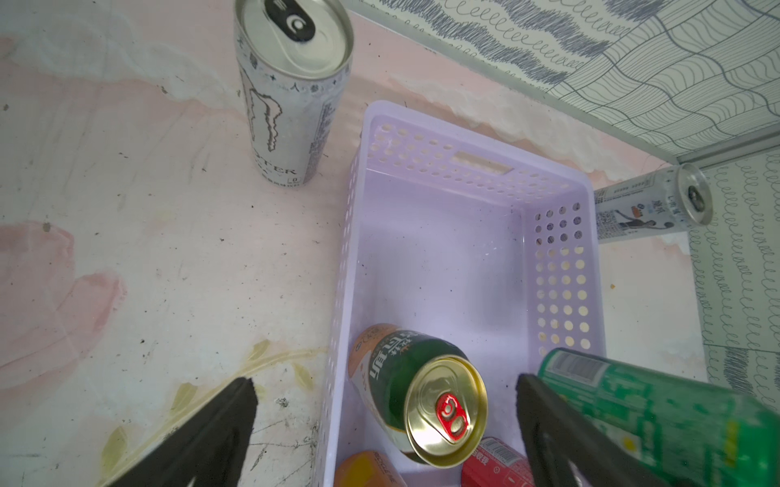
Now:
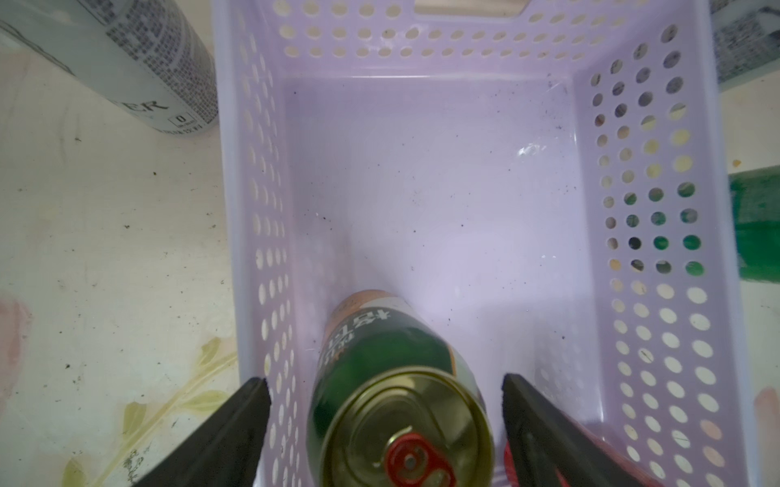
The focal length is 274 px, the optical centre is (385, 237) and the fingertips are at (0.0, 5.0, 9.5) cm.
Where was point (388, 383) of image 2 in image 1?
[441, 362]
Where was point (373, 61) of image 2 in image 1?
[414, 172]
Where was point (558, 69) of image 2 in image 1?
[517, 204]
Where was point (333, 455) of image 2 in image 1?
[412, 397]
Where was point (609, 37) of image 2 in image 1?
[547, 197]
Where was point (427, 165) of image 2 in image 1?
[434, 245]
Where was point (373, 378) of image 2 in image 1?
[437, 357]
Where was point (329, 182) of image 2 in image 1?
[371, 241]
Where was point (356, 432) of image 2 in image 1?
[422, 387]
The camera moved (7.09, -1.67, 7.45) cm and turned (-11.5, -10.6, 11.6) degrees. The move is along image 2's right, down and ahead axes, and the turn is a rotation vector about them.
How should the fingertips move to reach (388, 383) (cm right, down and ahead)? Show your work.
Match in image 1: (441, 362)
Lens distortion: small
With the camera's turn undone = (441, 362) rotated by (11.5, 10.6, -11.6) degrees = (510, 288)
Parallax in x = 510 - 388 = 122 px
Pixels from centre = 510 - 385 = 125 px
Depth = (focal length * move right - pixels from centre * move ahead) / parallax = (274 * 7.09 - 125 * 7.45) / 122 = (1942.66 - 931.25) / 122 = 1011.41 / 122 = 8.3 cm
Right of the camera: about 0.1 cm
Down from the camera: about 4.2 cm
From the fingertips = (right, down, depth) - fingertips = (0.1, 4.2, 8.3) - (0.0, 5.0, 9.5) = (0.1, -0.8, -1.2) cm
Between the fingers? maybe
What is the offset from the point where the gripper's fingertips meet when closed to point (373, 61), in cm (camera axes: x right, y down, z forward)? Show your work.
Match in image 1: (414, 172)
Lens distortion: small
With the camera's turn undone = (414, 172) rotated by (11.5, 10.6, -11.6) degrees = (450, 96)
Parallax in x = 450 - 373 = 77 px
Pixels from centre = 450 - 385 = 65 px
Depth = (focal length * move right - pixels from centre * move ahead) / parallax = (274 * 7.09 - 65 * 7.45) / 77 = (1942.66 - 484.25) / 77 = 1458.41 / 77 = 18.9 cm
Right of the camera: about -0.8 cm
Down from the camera: about -11.4 cm
From the fingertips = (right, down, depth) - fingertips = (-0.8, -11.4, 18.9) - (0.0, 5.0, 9.5) = (-0.8, -16.4, 9.4) cm
Between the fingers? no
